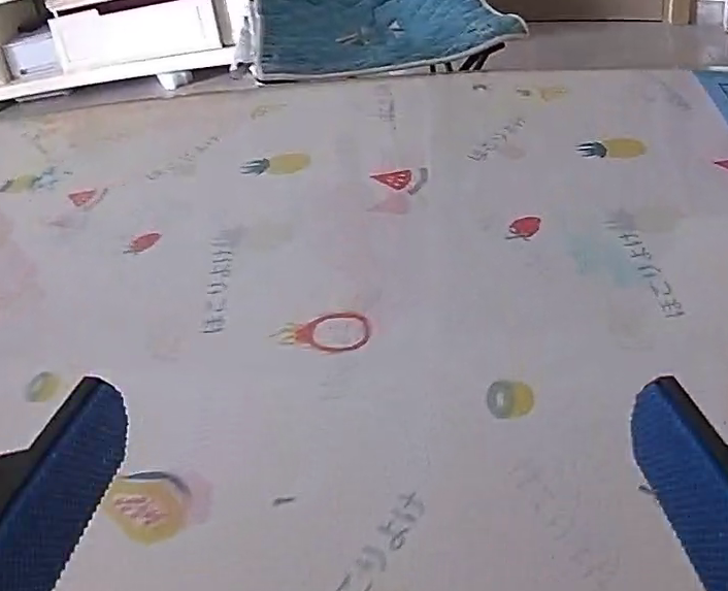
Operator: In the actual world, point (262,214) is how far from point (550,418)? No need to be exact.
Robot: 275 mm.
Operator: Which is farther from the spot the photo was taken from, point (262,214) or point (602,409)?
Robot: Point (262,214).
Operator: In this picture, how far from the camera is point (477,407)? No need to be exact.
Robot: 332 mm.
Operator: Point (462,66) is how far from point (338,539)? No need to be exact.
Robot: 819 mm.
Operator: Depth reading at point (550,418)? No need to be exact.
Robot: 319 mm.
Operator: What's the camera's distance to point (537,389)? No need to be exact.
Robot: 334 mm.
